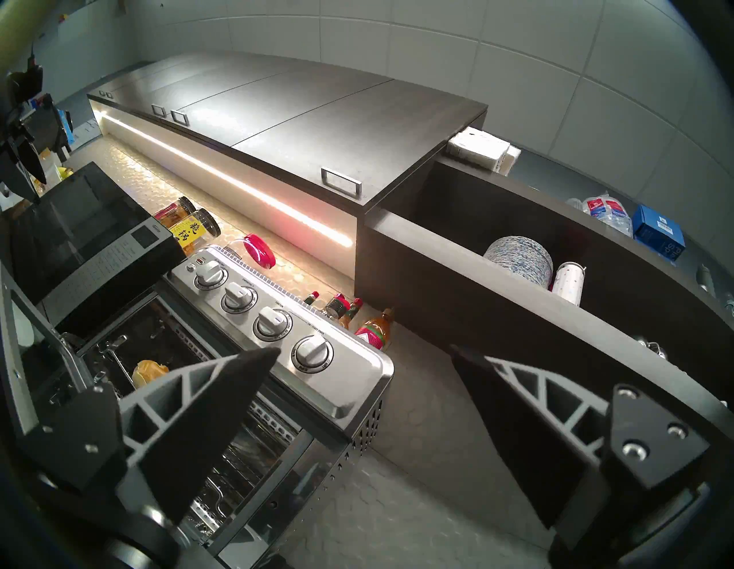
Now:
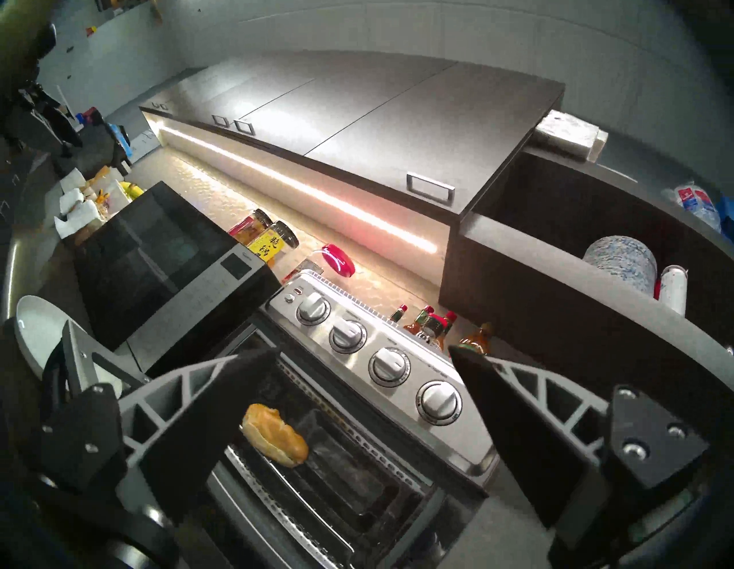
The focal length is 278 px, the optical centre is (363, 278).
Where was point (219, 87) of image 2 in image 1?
[165, 80]
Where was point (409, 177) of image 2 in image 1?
[323, 171]
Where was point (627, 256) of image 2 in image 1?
[520, 252]
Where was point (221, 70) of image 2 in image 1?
[170, 64]
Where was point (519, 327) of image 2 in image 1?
[422, 315]
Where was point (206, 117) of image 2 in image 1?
[146, 107]
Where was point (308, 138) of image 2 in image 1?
[238, 131]
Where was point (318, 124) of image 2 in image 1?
[251, 120]
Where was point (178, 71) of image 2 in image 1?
[131, 63]
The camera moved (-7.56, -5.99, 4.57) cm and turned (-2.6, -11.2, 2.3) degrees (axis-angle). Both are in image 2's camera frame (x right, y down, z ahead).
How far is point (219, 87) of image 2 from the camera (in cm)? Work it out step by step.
Match in image 1: (165, 80)
Lens distortion: too large to triangulate
Estimated depth ≈ 133.3 cm
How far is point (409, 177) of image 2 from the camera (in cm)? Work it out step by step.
Match in image 1: (323, 171)
Lens distortion: small
Corrected for the turn = (323, 171) rotated by (2.6, 11.2, -2.3) degrees = (373, 158)
Disparity in x = 373 − 409 = -36 px
Pixels from centre = 373 − 363 = 10 px
Depth = (focal length × move right − pixels from centre × move ahead) ÷ disparity = (278 × (-7.56) − 10 × 4.57) ÷ (-36) = (-2101.68 − 45.7) ÷ (-36) = -2147.38 ÷ (-36) = 59.6 cm
